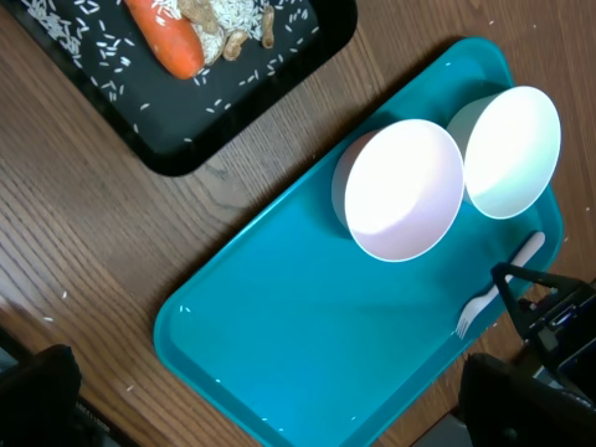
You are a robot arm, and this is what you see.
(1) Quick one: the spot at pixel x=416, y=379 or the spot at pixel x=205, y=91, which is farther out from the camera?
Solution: the spot at pixel x=416, y=379
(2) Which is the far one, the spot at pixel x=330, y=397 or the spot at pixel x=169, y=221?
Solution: the spot at pixel x=330, y=397
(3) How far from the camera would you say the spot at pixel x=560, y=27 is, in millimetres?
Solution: about 432 mm
